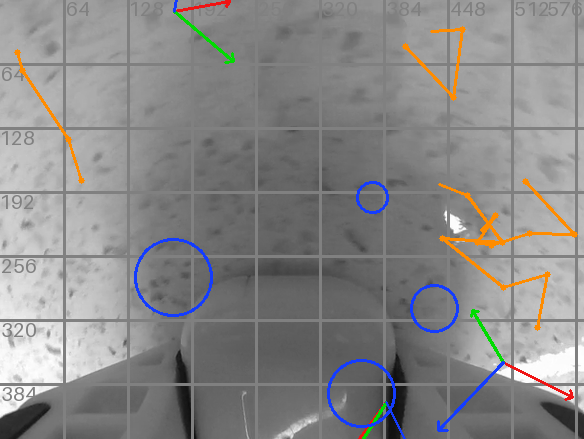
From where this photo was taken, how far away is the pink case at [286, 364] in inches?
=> The pink case at [286, 364] sits about 2.9 in away.
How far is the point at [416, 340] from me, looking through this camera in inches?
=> 3.5 in, roughly.
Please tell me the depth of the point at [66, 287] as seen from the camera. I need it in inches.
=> Somewhere near 3.6 in.
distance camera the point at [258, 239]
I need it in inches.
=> Estimated at 3.3 in.
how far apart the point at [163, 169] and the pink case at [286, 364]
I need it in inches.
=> Around 1.9 in, point to point.
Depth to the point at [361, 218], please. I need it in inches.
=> It's 3.2 in away.
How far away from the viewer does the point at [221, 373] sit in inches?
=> The depth is 2.9 in.
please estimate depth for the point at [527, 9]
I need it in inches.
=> Around 2.6 in.
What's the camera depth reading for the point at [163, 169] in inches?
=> The camera is 3.2 in from the point at [163, 169].
